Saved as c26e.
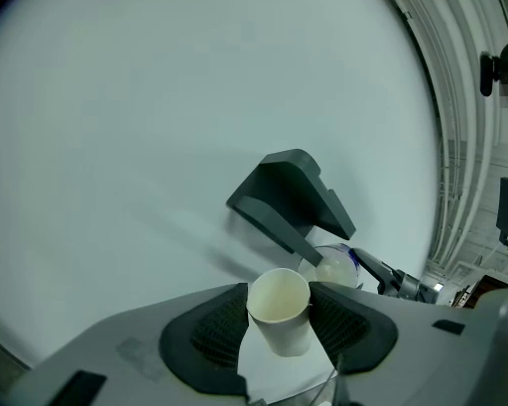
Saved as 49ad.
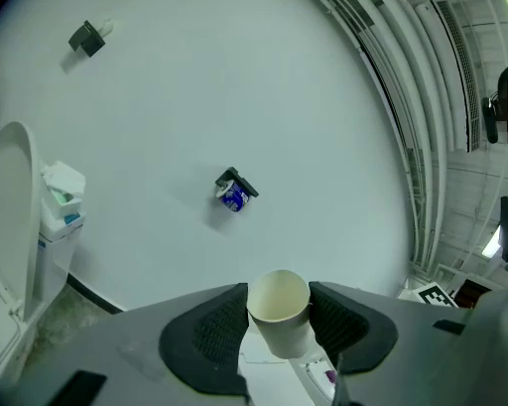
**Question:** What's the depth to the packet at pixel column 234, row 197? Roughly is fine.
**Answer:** 60 centimetres.

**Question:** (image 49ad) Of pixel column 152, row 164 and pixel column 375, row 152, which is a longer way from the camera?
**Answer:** Pixel column 375, row 152.

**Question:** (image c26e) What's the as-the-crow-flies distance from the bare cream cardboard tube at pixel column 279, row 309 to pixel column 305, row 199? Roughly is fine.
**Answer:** 17 centimetres.

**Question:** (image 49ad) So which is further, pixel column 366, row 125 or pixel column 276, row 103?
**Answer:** Pixel column 366, row 125.

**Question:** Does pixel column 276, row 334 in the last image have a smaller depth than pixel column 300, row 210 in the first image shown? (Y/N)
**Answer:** Y.

